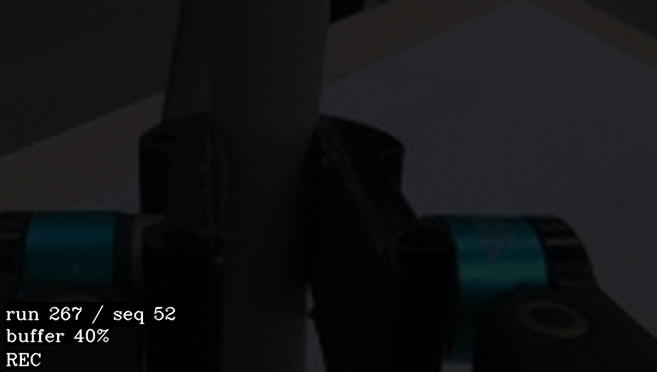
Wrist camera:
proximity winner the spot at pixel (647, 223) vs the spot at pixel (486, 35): spot at pixel (647, 223)
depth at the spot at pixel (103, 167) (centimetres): 48.0
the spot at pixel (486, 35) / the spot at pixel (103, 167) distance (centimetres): 38.1
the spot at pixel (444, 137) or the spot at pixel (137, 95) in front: spot at pixel (444, 137)
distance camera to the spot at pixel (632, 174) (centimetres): 62.2
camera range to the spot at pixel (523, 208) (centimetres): 55.8
